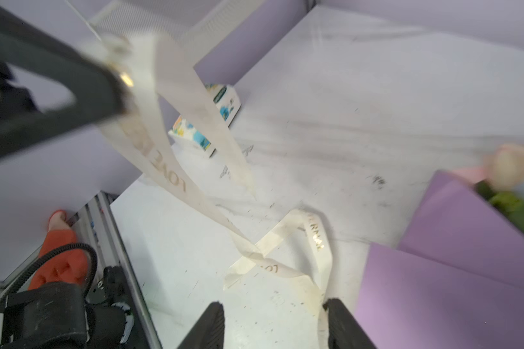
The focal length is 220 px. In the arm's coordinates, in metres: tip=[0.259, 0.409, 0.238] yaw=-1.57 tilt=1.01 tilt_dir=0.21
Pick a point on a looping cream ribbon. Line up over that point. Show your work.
Looping cream ribbon: at (316, 241)
Spot straight below the gripper: (324, 315)
Error right in the image ≈ -0.002 m
Error up in the image ≈ 0.089 m
Image right, in the arm's axes = (cos(yaw), sin(yaw)) = (cos(-1.57), sin(-1.57)) = (0.001, -1.000)
Image up, in the arm's axes = (-sin(yaw), cos(yaw)) = (1.000, 0.001)
Move = error right * image right + error up * image up = -0.002 * (0.001, -1.000) + 0.089 * (1.000, 0.001) = (0.089, 0.002) m
New position = tip + move = (0.259, 0.409) + (0.089, 0.002) = (0.348, 0.411) m
Distance to move = sqrt(0.089^2 + 0.002^2) = 0.089 m
Lined up before the move (within 0.02 m)? 0.089 >= 0.02, so no
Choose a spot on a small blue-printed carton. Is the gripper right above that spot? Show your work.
Small blue-printed carton: at (224, 100)
Spot straight below the gripper: (324, 315)
Error right in the image ≈ -0.151 m
Error up in the image ≈ 0.360 m
Image right, in the arm's axes = (cos(yaw), sin(yaw)) = (cos(-1.57), sin(-1.57)) = (0.001, -1.000)
Image up, in the arm's axes = (-sin(yaw), cos(yaw)) = (1.000, 0.001)
Move = error right * image right + error up * image up = -0.151 * (0.001, -1.000) + 0.360 * (1.000, 0.001) = (0.360, 0.151) m
New position = tip + move = (0.259, 0.409) + (0.360, 0.151) = (0.619, 0.560) m
Distance to move = sqrt(0.360^2 + 0.151^2) = 0.390 m
Lined up (within 0.02 m)? 0.390 >= 0.02, so no
